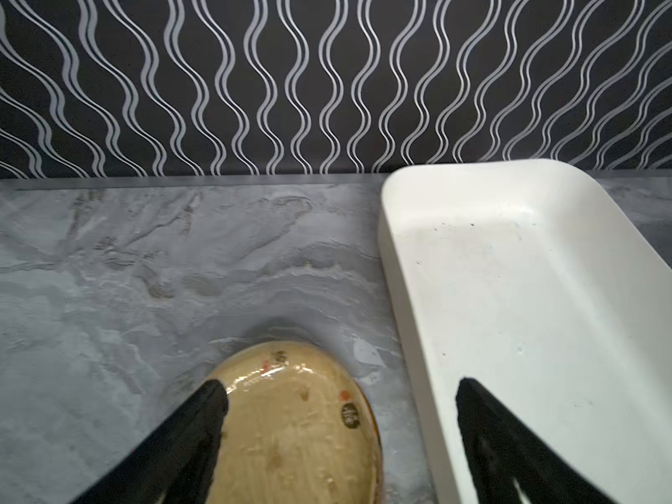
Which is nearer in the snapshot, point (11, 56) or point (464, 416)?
point (464, 416)

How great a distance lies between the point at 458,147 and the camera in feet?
1.384

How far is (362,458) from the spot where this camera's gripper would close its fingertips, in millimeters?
160

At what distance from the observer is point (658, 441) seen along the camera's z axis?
0.827 ft

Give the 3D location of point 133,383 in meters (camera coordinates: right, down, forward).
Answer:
(-0.183, 0.111, 0.267)

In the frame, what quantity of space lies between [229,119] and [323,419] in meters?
0.344

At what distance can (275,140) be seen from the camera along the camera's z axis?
39.4cm

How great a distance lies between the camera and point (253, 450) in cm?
22.3

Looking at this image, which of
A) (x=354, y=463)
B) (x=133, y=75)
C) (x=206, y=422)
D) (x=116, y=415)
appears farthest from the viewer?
(x=133, y=75)

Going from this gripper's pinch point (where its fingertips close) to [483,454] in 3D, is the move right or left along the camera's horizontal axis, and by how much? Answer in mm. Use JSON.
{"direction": "right", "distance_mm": 39}

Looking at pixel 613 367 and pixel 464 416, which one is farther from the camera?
pixel 613 367

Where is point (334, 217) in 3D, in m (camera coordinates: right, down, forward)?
(-0.002, -0.044, 0.372)

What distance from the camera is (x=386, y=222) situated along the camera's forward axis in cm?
27.9

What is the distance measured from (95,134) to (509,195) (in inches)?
21.63

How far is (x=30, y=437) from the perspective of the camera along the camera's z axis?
24.5 cm

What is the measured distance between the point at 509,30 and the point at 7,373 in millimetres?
600

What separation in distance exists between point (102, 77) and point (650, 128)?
759 mm

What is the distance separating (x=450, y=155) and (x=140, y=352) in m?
0.460

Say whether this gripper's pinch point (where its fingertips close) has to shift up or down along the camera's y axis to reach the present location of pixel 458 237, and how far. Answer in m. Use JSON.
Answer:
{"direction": "up", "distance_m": 0.064}

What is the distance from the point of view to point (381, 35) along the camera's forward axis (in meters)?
0.302

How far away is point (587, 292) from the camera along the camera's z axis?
0.314 meters

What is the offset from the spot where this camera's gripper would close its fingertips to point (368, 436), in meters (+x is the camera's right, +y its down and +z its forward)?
(0.024, 0.086, 0.127)

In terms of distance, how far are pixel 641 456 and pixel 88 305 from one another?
0.535 m

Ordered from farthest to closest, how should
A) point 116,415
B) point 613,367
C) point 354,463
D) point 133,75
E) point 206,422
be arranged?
point 133,75 > point 613,367 > point 116,415 > point 354,463 > point 206,422

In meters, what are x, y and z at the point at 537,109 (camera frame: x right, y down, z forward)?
(0.285, -0.187, 0.381)

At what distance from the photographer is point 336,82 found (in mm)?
338

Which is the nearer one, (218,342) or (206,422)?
(206,422)
